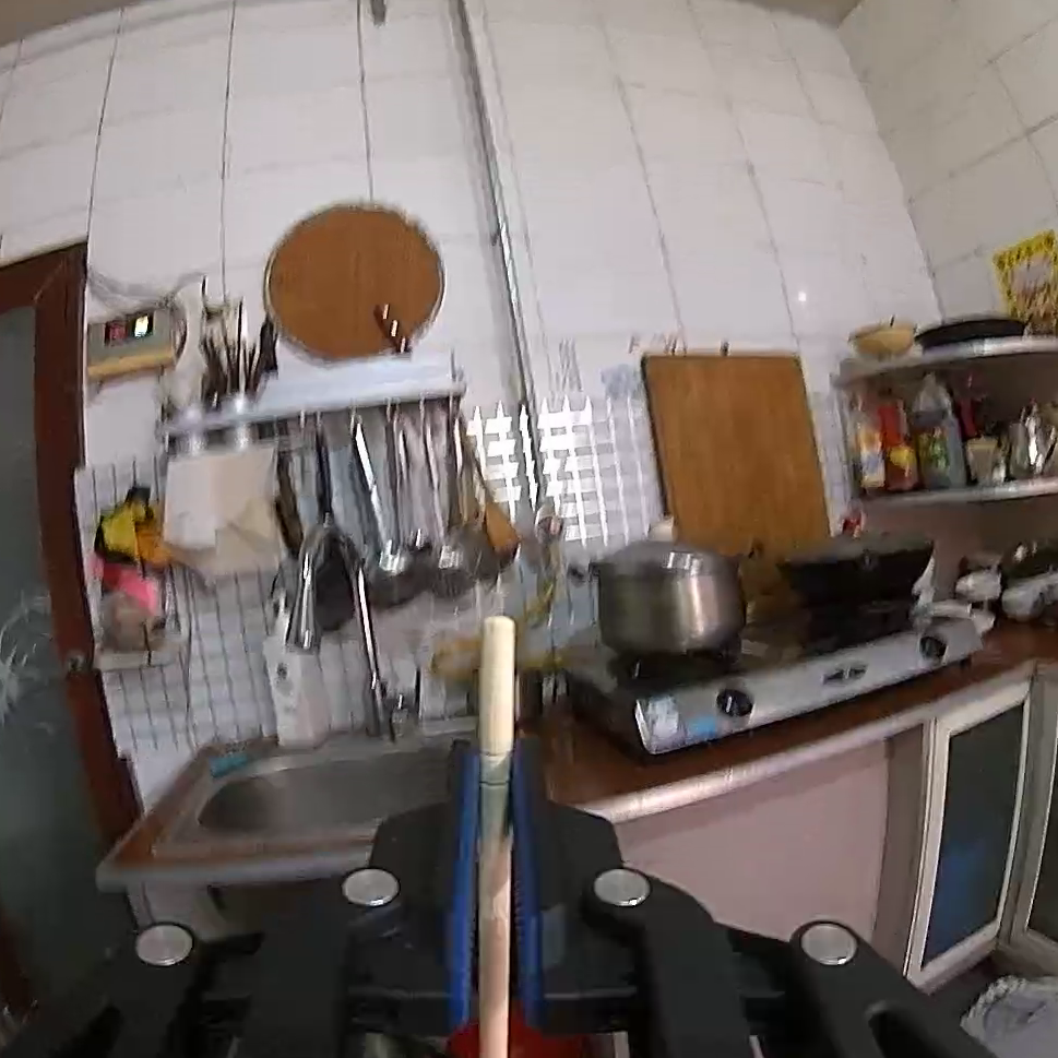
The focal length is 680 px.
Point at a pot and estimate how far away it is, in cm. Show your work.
Position in the image: (666, 596)
Opposite edges: (598, 606), (739, 586)
Span in the image = √((739 - 598)² + (606 - 586)²) = 142 px
Real span ≈ 22.9 cm
Depth = focal length · real span / span in the image = 680 · 22.9 / 142 = 109.7 cm
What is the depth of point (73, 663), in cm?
121.1
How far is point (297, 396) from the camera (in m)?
1.199
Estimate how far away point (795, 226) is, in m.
1.483
